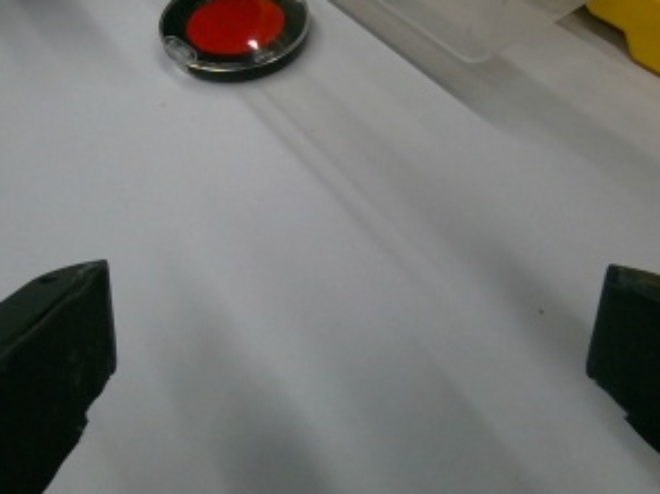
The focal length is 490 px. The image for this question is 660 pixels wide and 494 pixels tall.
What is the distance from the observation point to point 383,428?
0.123m

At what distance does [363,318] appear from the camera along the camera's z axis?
0.139m

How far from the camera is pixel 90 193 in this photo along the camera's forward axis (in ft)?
0.522

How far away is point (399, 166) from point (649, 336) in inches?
3.98

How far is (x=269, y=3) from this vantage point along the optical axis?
0.201 metres

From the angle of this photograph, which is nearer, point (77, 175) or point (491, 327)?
point (491, 327)

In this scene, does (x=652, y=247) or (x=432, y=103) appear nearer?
(x=652, y=247)

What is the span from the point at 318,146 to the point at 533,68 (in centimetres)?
9.4

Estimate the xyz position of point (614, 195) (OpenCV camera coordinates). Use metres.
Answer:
(0.093, -0.017, 0.164)

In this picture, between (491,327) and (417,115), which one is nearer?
(491,327)

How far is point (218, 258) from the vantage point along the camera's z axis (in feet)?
0.483

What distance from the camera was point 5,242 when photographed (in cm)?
14.9

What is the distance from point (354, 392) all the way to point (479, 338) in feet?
0.125

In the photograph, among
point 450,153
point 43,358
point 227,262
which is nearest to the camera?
point 43,358

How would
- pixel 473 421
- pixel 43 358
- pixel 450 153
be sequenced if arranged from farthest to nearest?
pixel 450 153 > pixel 473 421 > pixel 43 358

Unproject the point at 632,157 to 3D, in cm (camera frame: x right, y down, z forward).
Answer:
(10.4, -3.1, 17.3)

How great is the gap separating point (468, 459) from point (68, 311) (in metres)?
0.099

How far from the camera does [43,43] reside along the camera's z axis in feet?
0.654

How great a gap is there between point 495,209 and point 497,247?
1.4cm

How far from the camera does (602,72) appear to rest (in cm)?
19.5

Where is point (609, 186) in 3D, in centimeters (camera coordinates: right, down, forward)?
(9.2, -2.0, 16.6)

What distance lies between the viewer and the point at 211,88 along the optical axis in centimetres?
18.6
